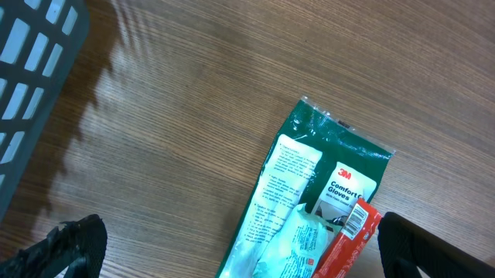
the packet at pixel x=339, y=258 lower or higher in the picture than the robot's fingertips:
Lower
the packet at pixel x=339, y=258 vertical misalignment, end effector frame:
Down 13 cm
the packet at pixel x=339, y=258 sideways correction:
Right 9 cm
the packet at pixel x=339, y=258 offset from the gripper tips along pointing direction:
9 cm
